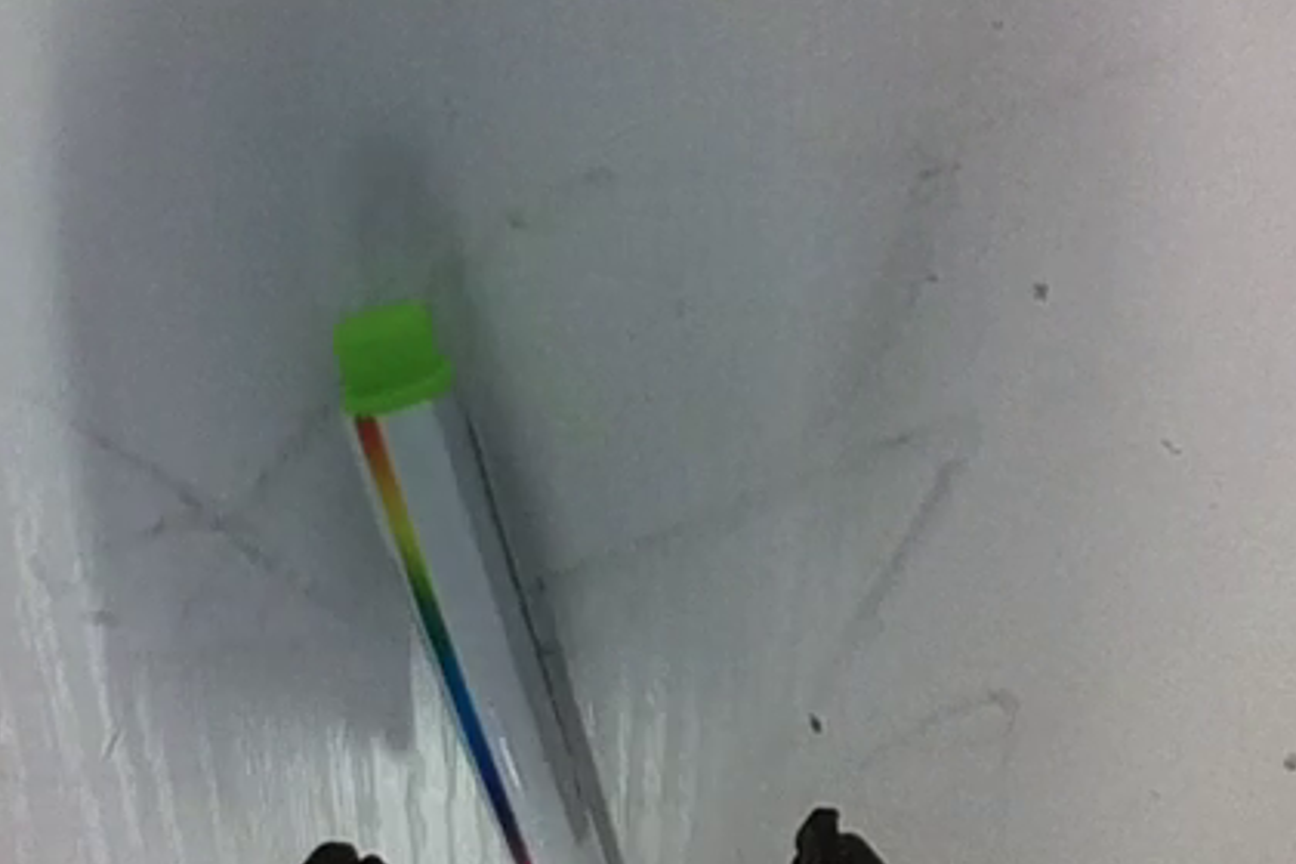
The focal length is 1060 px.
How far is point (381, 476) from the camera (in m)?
0.098
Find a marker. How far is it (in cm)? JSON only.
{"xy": [408, 424], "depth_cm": 9.7}
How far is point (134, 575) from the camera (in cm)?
10.3
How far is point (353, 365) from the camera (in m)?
0.098
